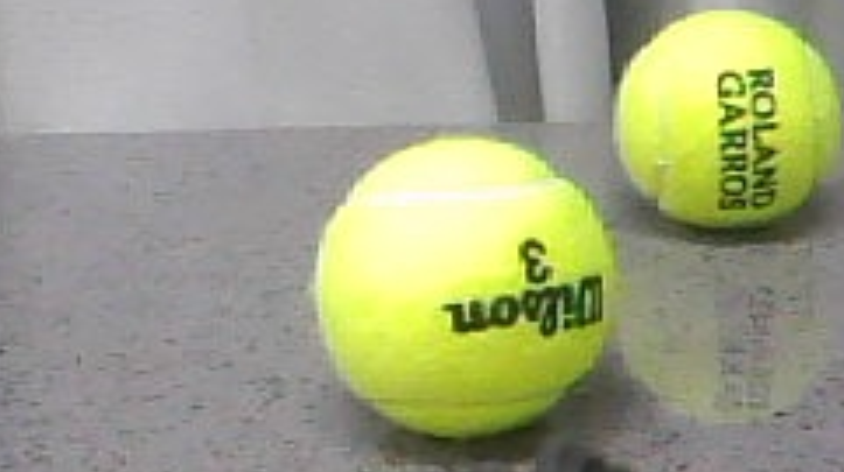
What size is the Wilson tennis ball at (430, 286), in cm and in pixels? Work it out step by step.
Real size ≈ 6.7 cm
Edges: (313, 286), (614, 286)
Apparent size = 614 - 313 = 301 px
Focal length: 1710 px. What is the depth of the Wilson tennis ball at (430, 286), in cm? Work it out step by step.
Distance from the camera = focal length * real size / apparent size = 1710 * 6.7 / 301 = 38.1 cm
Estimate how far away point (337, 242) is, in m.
0.382
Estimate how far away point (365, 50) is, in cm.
66.2
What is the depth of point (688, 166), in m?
0.508
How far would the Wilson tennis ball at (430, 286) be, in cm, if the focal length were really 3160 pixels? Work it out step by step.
Distance from the camera = focal length * real size / apparent size = 3160 * 6.7 / 301 = 70.3 cm
